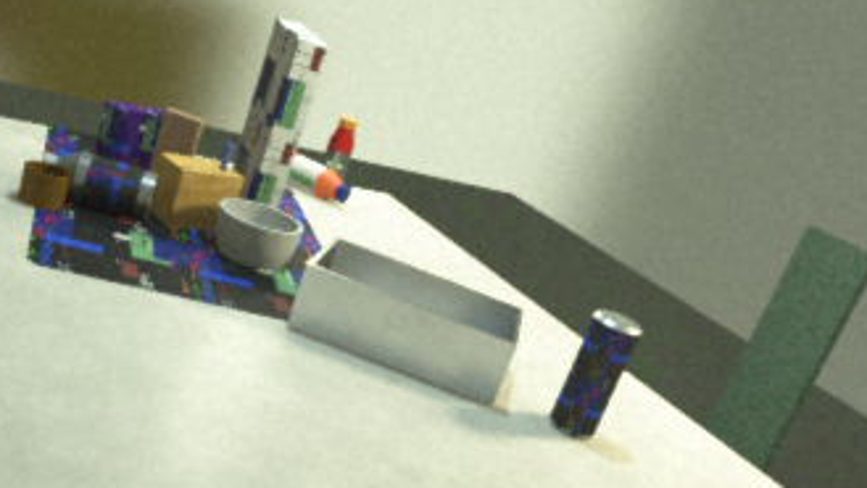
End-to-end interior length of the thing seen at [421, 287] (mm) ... 228 millimetres
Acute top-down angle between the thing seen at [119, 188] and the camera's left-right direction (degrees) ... 8°
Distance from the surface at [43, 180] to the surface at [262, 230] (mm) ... 253 millimetres
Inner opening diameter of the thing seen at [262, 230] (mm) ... 97 millimetres
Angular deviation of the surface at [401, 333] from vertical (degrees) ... 0°
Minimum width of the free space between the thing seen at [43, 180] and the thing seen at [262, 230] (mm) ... 176 millimetres
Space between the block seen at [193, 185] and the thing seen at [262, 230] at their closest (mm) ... 24 millimetres
